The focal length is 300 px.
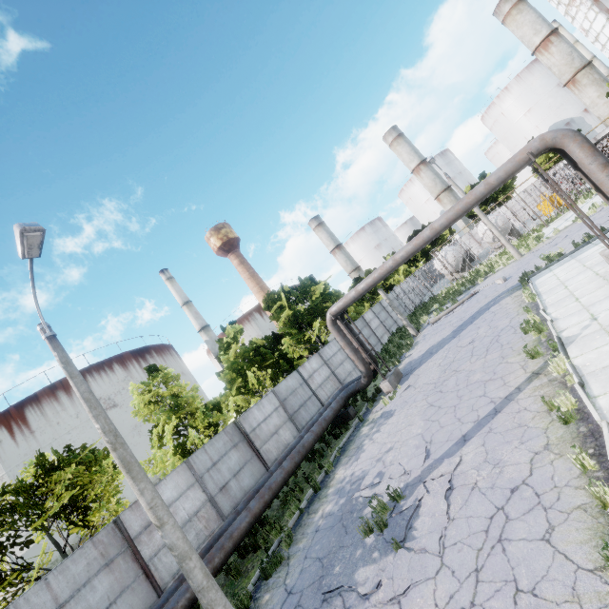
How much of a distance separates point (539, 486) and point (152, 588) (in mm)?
11775

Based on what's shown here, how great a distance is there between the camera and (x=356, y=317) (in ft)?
116

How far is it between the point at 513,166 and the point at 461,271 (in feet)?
98.0

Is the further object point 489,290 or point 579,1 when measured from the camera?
point 489,290

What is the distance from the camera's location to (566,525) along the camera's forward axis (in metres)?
4.47

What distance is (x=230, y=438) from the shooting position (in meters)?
14.4

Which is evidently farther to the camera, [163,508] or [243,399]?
[243,399]

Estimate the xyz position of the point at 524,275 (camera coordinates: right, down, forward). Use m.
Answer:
(12.42, -1.64, 17.17)

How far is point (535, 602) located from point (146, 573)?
11.3m

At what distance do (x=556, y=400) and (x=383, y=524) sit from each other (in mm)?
4704

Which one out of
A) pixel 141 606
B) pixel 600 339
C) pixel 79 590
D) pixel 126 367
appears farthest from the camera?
pixel 126 367

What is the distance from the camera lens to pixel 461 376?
11.6 m

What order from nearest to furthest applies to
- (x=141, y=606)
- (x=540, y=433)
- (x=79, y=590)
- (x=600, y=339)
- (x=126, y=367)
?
(x=540, y=433) < (x=600, y=339) < (x=79, y=590) < (x=141, y=606) < (x=126, y=367)

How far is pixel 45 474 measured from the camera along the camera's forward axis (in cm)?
1184

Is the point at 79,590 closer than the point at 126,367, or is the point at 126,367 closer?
the point at 79,590

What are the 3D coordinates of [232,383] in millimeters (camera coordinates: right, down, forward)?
(-4553, 4975, 19297)

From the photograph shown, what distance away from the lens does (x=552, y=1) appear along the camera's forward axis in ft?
24.1

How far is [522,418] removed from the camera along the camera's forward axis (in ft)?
23.6

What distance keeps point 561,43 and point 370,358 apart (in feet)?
319

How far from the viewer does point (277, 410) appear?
16797 mm

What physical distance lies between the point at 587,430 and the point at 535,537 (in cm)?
237

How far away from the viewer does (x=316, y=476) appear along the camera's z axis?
486 inches

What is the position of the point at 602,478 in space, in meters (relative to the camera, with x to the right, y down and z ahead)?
(4.63, 2.70, 4.73)
